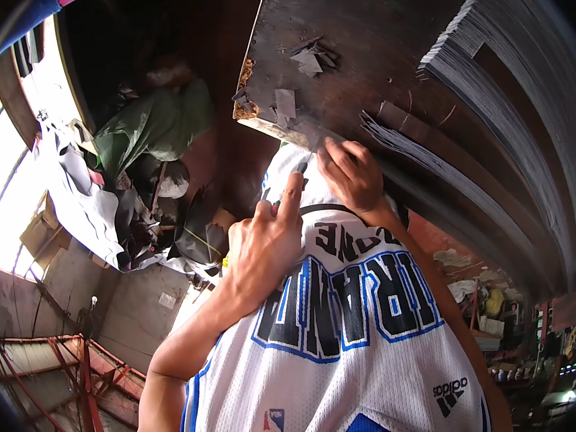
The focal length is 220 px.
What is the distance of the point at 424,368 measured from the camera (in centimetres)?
11.9

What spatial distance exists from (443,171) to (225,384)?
38.2 cm

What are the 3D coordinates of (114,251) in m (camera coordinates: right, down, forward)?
(-1.282, 0.258, 1.246)

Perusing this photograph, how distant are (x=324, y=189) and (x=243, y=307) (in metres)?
0.23

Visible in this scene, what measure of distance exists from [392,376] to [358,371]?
0.093 ft

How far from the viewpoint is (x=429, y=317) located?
6.17 inches

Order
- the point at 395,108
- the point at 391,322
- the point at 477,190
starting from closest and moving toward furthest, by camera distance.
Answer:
the point at 391,322 < the point at 395,108 < the point at 477,190

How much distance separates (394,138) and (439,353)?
0.26 metres

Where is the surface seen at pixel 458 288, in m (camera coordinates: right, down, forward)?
(2.204, 0.938, 2.116)

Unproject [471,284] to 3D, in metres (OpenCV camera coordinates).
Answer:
(2.244, 0.837, 1.927)

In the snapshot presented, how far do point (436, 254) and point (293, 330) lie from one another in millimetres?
2390

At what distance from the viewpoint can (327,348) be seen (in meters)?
0.17

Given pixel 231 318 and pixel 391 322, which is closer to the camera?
pixel 391 322

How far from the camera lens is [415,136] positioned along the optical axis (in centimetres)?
25.5

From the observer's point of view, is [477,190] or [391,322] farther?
[477,190]

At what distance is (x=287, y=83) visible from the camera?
276 millimetres

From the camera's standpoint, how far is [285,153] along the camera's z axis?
0.49 meters

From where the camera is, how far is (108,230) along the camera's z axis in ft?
3.80

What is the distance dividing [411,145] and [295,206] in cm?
18.9

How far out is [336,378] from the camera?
124 mm

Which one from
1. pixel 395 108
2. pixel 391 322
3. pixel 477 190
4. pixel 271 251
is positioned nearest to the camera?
pixel 391 322

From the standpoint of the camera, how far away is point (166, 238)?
2286 mm
